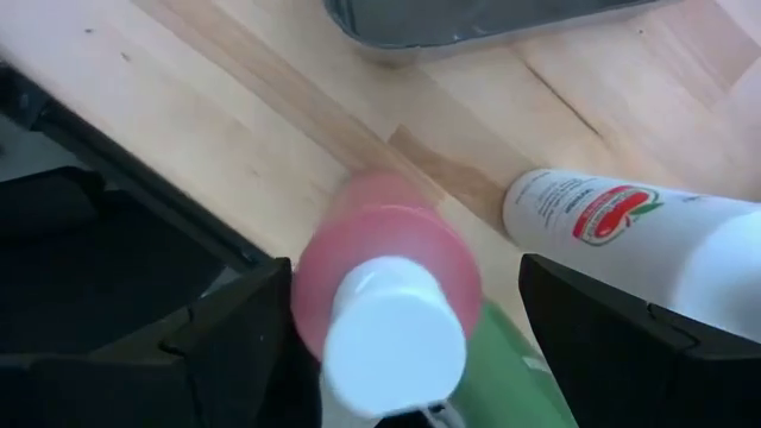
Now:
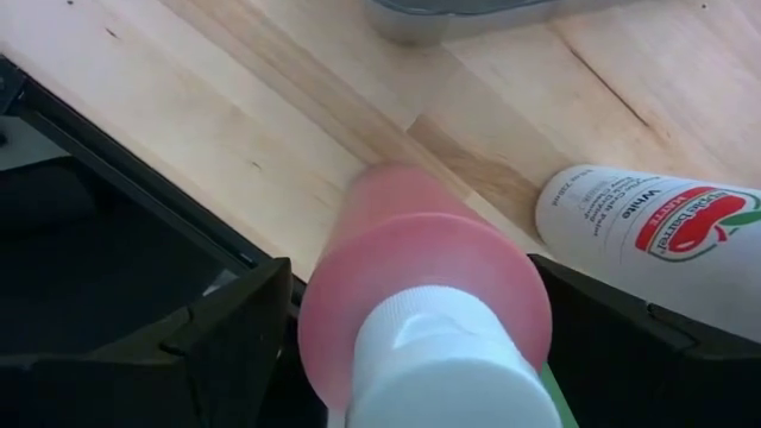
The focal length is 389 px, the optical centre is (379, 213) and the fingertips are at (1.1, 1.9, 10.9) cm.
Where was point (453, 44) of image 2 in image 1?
[427, 65]
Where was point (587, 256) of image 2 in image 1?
[541, 244]
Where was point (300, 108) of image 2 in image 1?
[293, 122]
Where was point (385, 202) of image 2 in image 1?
[362, 200]
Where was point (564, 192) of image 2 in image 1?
[524, 192]
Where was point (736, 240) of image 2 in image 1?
[637, 226]
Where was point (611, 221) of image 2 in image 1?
[557, 215]
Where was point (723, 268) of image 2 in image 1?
[628, 248]
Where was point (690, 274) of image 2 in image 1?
[606, 254]
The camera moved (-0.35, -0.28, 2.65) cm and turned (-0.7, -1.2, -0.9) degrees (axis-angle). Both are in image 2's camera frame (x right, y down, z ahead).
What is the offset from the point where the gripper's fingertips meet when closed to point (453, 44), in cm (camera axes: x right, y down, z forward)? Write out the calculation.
In image 1: (427, 65)
Lens distortion: small
Without the rotation = (427, 65) rotated by (0.7, 1.2, 0.9) degrees = (438, 60)
Shift in y = 60 − 44 = 16 px
Pixels from centre = 60 − 213 = -153 px
Depth = (focal length × move down − pixels from centre × move ahead) ÷ shift = (389 × (-0.28) − (-153) × 2.65) ÷ 16 = (-108.92 − (-405.45)) ÷ 16 = 296.53 ÷ 16 = 18.5 cm
Right of the camera = (x − centre x) × depth ÷ focal length = (453 − 379) × 18.5 ÷ 389 = 3.5 cm
Down from the camera = (y − centre y) × depth ÷ focal length = (44 − 213) × 18.5 ÷ 389 = -8.0 cm
From the fingertips = (right, down, depth) − fingertips = (3.5, -8.0, 18.5) − (1.1, 1.9, 10.9) = (2.4, -9.9, 7.6) cm
Is that point where the fingertips would close? no
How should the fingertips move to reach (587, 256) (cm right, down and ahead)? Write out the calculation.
In image 1: (541, 244)
Lens distortion: small
Without the rotation = (541, 244) rotated by (0.7, 1.2, 0.9) degrees = (550, 242)
Shift in x = 550 − 587 = -37 px
Pixels from centre = 550 − 379 = 171 px
Depth = (focal length × move right − pixels from centre × move ahead) ÷ shift = (389 × (-0.35) − 171 × 2.65) ÷ (-37) = (-136.15 − 453.15) ÷ (-37) = -589.3 ÷ (-37) = 15.9 cm
Right of the camera = (x − centre x) × depth ÷ focal length = (587 − 379) × 15.9 ÷ 389 = 8.5 cm
Down from the camera = (y − centre y) × depth ÷ focal length = (256 − 213) × 15.9 ÷ 389 = 1.8 cm
From the fingertips = (right, down, depth) − fingertips = (8.5, 1.8, 15.9) − (1.1, 1.9, 10.9) = (7.4, -0.1, 5.0) cm
Is that point where the fingertips would close? no
